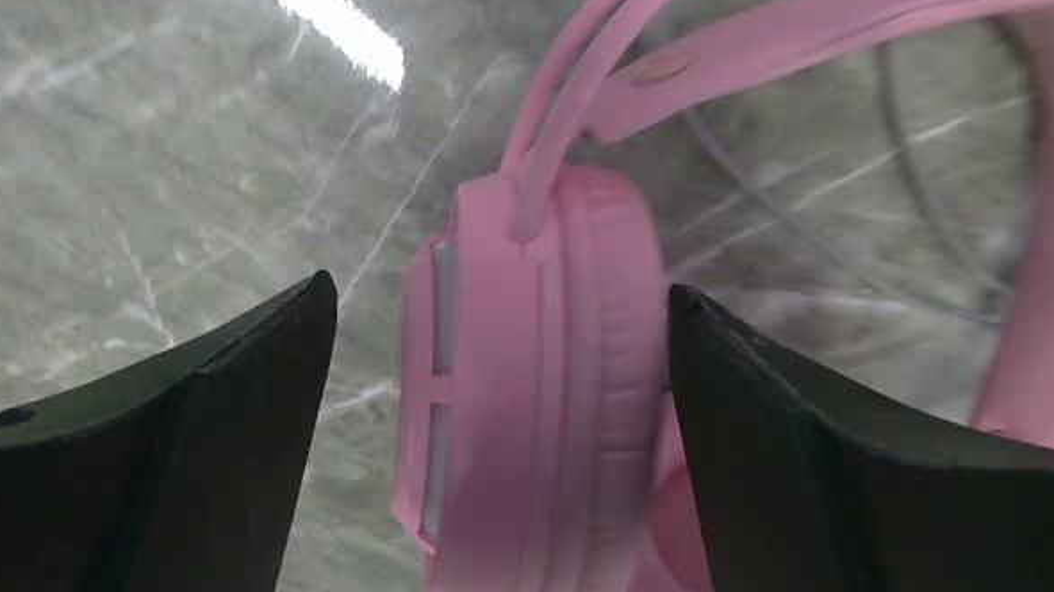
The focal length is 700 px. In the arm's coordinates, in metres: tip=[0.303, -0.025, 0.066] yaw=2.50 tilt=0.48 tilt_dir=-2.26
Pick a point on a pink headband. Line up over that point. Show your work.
Pink headband: pixel (851, 13)
Spot straight below the gripper: (499, 296)
Offset right in the picture ≈ 0.066 m
Offset up in the picture ≈ 0.059 m
Picture right, in the arm's axes = (cos(yaw), sin(yaw)) = (cos(2.50), sin(2.50)) = (-0.801, 0.598)
Picture up, in the arm's axes = (-sin(yaw), cos(yaw)) = (-0.598, -0.801)
Move = offset right * picture right + offset up * picture up = 0.066 * (-0.801, 0.598) + 0.059 * (-0.598, -0.801) = (-0.088, -0.008) m
Goal = tip + move = (0.303, -0.025) + (-0.088, -0.008) = (0.215, -0.033) m
Distance to move = sqrt((-0.088)^2 + (-0.008)^2) = 0.088 m
Already lined up (within 0.02 m)? 0.088 >= 0.02, so no
